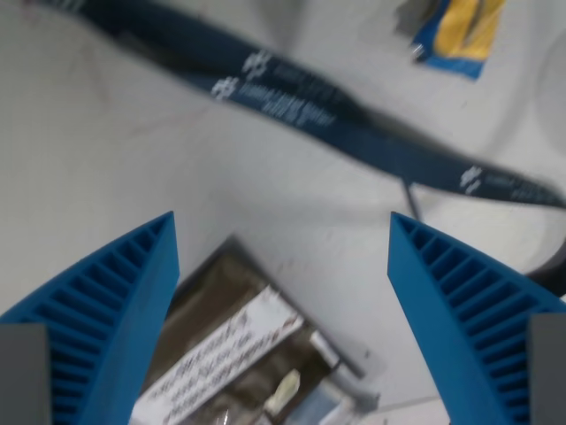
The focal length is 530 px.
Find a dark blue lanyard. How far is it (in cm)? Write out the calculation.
Location: (239, 73)
Opposite edges: (310, 135), (333, 85)
Apparent size = sqrt((333 - 310)^2 + (135 - 85)^2) = 55 px
Actual size ≈ 2.9 cm
Depth = focal length * actual size / apparent size = 530 * 2.9 / 55 = 27.9 cm
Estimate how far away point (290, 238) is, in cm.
33.3
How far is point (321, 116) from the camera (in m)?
0.29
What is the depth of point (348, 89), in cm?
29.8
